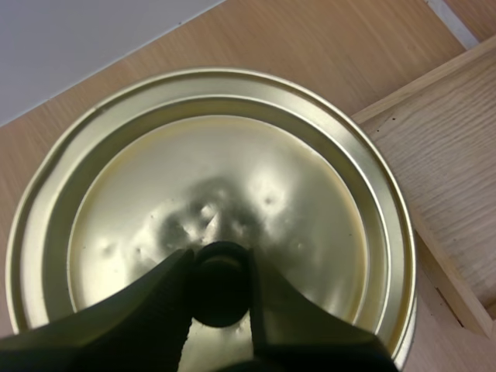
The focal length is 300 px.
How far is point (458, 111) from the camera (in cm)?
21.9
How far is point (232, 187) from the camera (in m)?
0.144
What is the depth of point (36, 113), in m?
0.251
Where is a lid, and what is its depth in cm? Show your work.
Position in the image: (195, 158)
Edge pixels: (26, 190), (410, 226)
Size in the image = √((410 - 26)² + (226 - 190)²) = 386 px
Physical size ≈ 17.1 cm
Distance = focal length · physical size / size in the image = 300 · 17.1 / 386 = 13.3 cm
